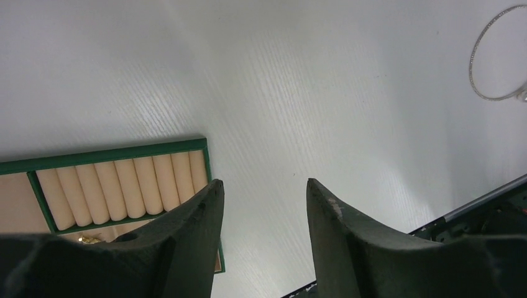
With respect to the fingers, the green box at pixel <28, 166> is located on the left.
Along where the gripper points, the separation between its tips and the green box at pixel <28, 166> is 5.4 cm.
